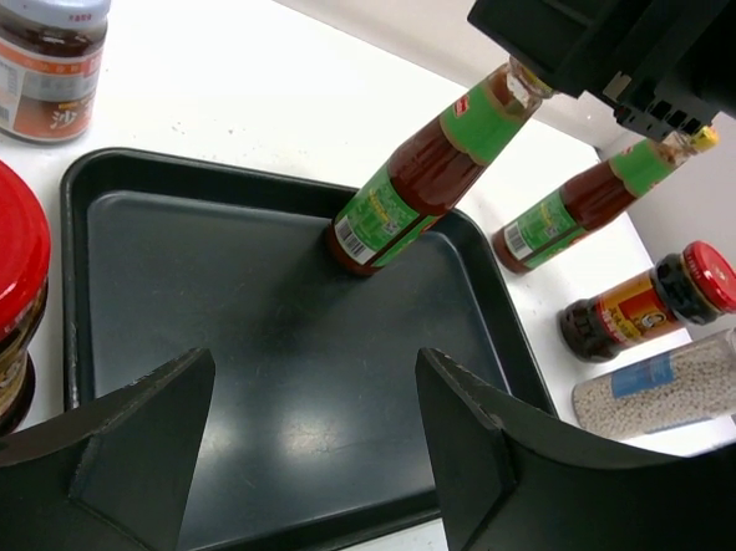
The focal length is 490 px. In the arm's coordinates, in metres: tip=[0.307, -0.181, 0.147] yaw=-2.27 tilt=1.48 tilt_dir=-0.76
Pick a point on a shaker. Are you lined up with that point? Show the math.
Shaker: pixel (655, 386)
Where the gripper would land if lowered straight down: (183, 462)
Offset right in the picture: about 0.338 m
Offset up in the picture: about 0.087 m
Picture right, in the arm's axes = (cos(yaw), sin(yaw)) = (cos(-2.27), sin(-2.27)) = (-0.644, -0.765)
Picture up, in the arm's axes = (-sin(yaw), cos(yaw)) = (0.765, -0.644)
Move = offset right * picture right + offset up * picture up = 0.338 * (-0.644, -0.765) + 0.087 * (0.765, -0.644) = (-0.151, -0.315) m
Target = tip + move = (0.307, -0.181) + (-0.151, -0.315) = (0.156, -0.496) m
Distance to move = sqrt((-0.151)^2 + (-0.315)^2) = 0.349 m
Lined up (within 0.02 m)? 0.349 >= 0.02, so no
